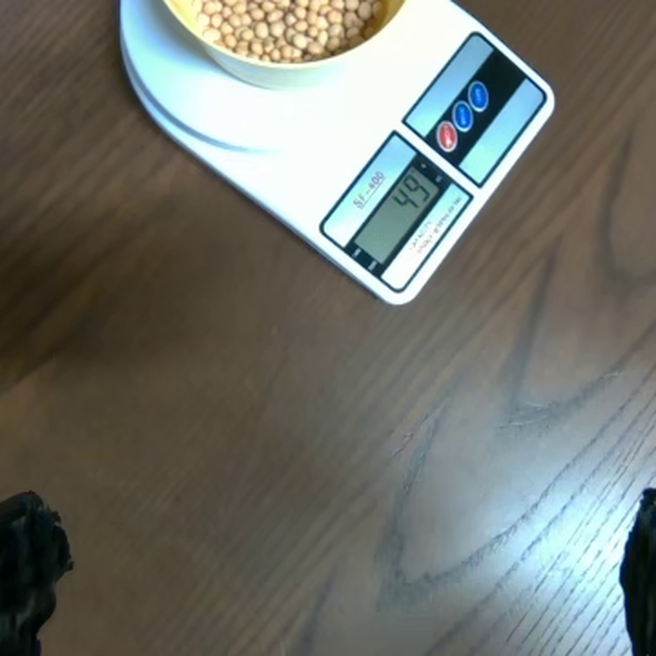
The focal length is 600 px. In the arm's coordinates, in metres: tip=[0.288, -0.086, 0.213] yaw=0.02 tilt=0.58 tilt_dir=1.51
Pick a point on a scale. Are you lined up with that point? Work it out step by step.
Scale: at (374, 155)
Where the gripper would land: (324, 443)
Error right in the image ≈ 0.023 m
Error up in the image ≈ 0.150 m
Image right, in the arm's axes = (cos(yaw), sin(yaw)) = (cos(0.02), sin(0.02)) = (1.000, 0.020)
Image up, in the arm's axes = (-sin(yaw), cos(yaw)) = (-0.020, 1.000)
Move = error right × image right + error up × image up = 0.023 × (1.000, 0.020) + 0.150 × (-0.020, 1.000) = (0.020, 0.150) m
New position = tip + move = (0.288, -0.086) + (0.020, 0.150) = (0.308, 0.064) m
Length of the move = √(0.020² + 0.150²) = 0.151 m
Lined up (within 0.02 m)? 0.151 ≥ 0.02, so no
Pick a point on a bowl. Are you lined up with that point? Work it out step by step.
Bowl: at (265, 73)
Where the gripper would land: (324, 443)
Error right in the image ≈ -0.030 m
Error up in the image ≈ 0.166 m
Image right, in the arm's axes = (cos(yaw), sin(yaw)) = (cos(0.02), sin(0.02)) = (1.000, 0.020)
Image up, in the arm's axes = (-sin(yaw), cos(yaw)) = (-0.020, 1.000)
Move = error right × image right + error up × image up = -0.030 × (1.000, 0.020) + 0.166 × (-0.020, 1.000) = (-0.033, 0.165) m
New position = tip + move = (0.288, -0.086) + (-0.033, 0.165) = (0.255, 0.079) m
Length of the move = √((-0.033)² + 0.165²) = 0.168 m
Lined up (within 0.02 m)? 0.168 ≥ 0.02, so no
